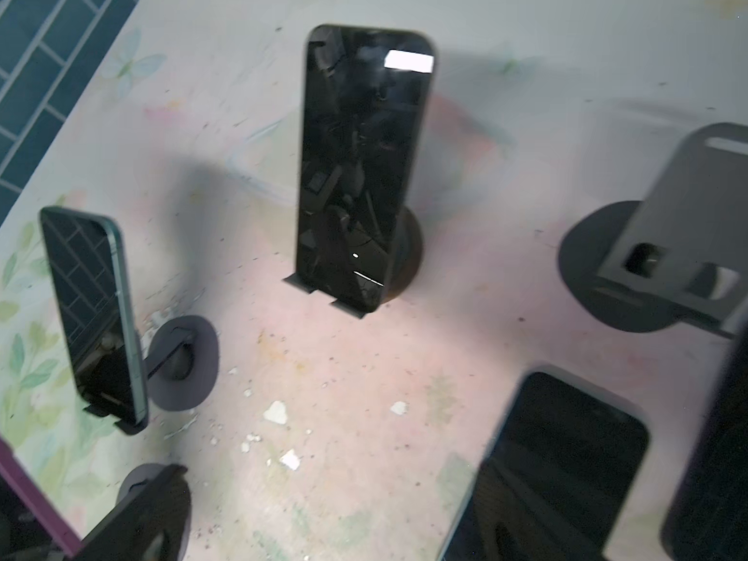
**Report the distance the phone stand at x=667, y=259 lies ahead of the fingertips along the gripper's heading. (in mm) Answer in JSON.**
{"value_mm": 96}

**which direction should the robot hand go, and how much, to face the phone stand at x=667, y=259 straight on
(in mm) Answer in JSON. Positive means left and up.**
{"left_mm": -180, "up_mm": 25}

